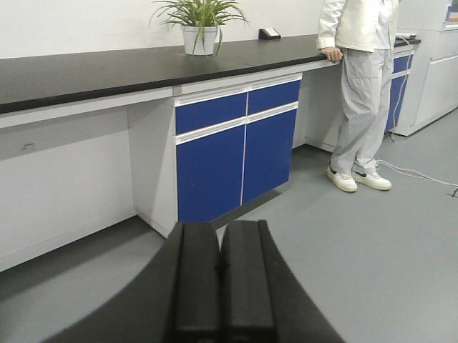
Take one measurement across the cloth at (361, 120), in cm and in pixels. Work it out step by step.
Physical size ≈ 72.5 cm
Endpoints: (356, 171), (368, 52)
Size in the image = sqrt((368 - 356)^2 + (171 - 52)^2) = 120 px
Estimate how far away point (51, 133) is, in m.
1.357
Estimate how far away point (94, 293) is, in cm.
133.4
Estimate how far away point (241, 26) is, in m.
2.352
